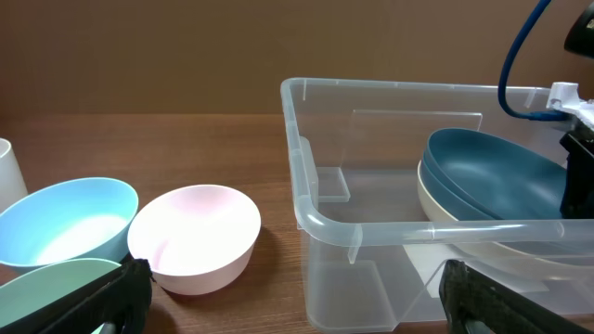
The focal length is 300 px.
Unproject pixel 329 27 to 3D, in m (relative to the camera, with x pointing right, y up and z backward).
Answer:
(0.056, 0.252, -0.539)

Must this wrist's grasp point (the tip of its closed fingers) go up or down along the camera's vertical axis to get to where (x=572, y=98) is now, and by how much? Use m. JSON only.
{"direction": "up", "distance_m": 0.107}

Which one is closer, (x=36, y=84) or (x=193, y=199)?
(x=193, y=199)

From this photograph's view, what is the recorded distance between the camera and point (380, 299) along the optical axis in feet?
0.715

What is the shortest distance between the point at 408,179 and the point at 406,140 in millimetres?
59

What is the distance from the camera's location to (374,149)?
0.433 meters

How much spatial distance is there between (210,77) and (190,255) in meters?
0.368

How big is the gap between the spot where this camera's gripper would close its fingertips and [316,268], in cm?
10.9

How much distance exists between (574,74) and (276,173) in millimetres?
715

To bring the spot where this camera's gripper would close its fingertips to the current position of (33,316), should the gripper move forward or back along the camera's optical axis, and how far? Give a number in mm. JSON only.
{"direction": "back", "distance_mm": 35}

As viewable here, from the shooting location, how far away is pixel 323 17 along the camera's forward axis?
528 millimetres

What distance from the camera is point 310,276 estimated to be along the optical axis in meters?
0.214

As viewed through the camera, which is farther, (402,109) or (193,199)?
(402,109)

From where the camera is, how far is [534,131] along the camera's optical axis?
1.384 feet

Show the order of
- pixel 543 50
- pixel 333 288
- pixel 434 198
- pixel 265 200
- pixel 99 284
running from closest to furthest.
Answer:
pixel 99 284 < pixel 333 288 < pixel 434 198 < pixel 265 200 < pixel 543 50

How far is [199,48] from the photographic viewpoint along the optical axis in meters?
0.532

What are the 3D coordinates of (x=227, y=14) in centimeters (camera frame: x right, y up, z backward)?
(-11.8, 26.0, -50.7)

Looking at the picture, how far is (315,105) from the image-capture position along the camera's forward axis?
38.8 cm

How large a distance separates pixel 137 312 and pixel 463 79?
715 mm

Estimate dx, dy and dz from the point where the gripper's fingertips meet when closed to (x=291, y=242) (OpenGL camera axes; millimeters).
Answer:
(-5, -48, -234)

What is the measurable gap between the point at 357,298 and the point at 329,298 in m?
0.020

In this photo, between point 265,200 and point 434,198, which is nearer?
point 434,198

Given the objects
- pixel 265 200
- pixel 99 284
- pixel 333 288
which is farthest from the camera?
pixel 265 200

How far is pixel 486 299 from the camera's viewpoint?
0.073 m

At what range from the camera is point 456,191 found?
0.288 metres

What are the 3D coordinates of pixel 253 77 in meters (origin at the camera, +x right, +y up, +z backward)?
(-0.083, 0.171, -0.572)

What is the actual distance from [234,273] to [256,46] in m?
0.420
